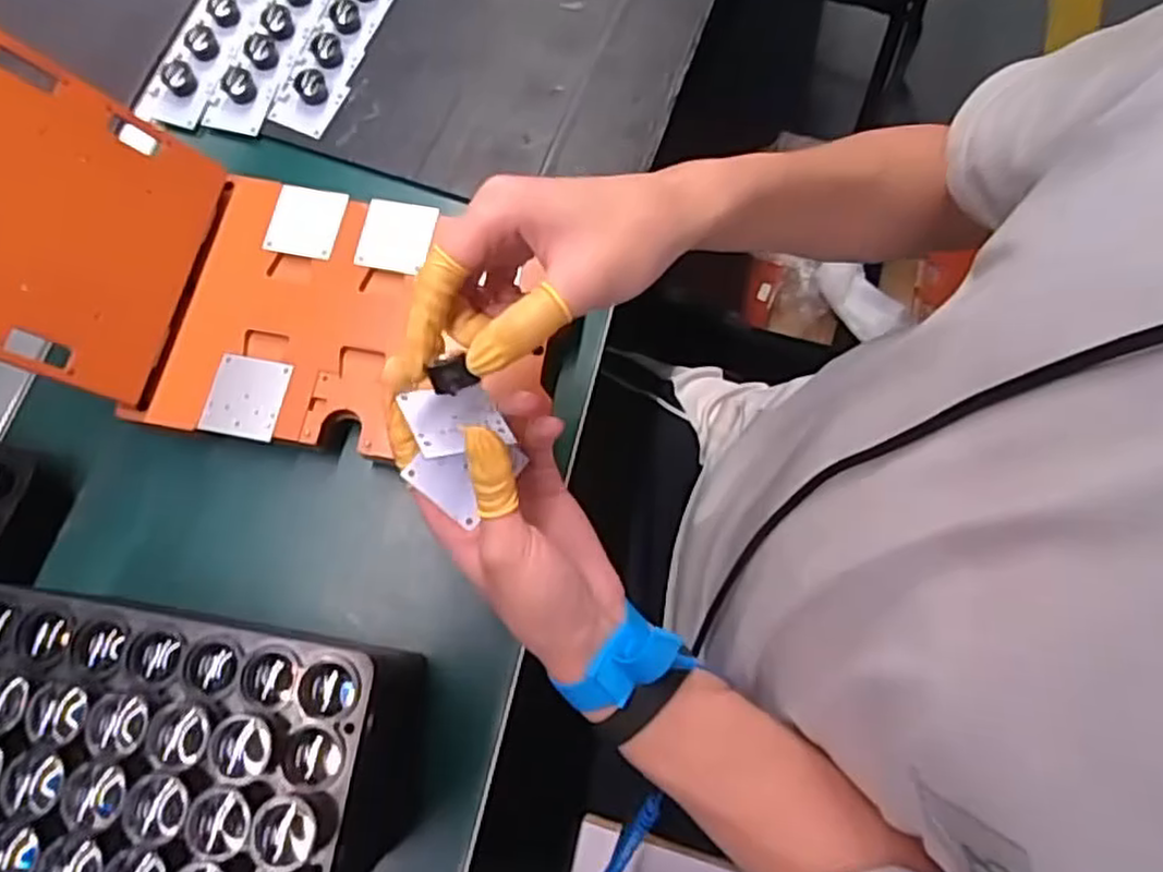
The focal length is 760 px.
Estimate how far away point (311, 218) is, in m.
0.492
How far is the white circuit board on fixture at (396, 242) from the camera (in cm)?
49.3
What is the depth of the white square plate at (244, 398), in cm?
45.6
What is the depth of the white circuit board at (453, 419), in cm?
35.8
